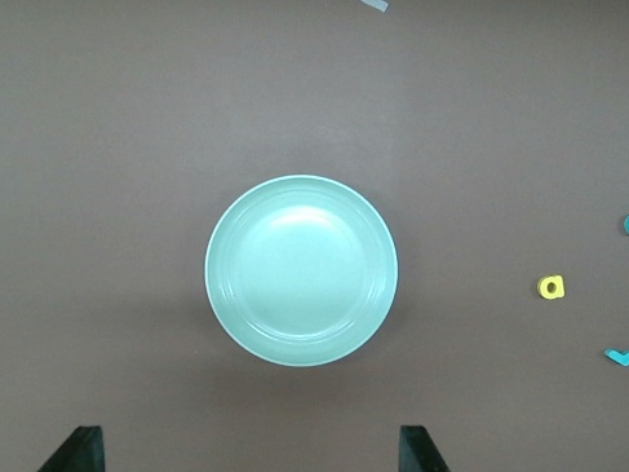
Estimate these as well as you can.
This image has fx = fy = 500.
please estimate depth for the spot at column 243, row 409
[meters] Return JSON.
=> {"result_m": 0.542}
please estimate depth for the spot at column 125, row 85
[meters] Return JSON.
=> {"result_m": 0.522}
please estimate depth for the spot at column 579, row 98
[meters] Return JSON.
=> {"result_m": 0.548}
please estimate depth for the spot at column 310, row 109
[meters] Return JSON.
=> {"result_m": 0.533}
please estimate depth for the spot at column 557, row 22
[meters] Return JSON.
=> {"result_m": 0.543}
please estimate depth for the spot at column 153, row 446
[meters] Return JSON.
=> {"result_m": 0.538}
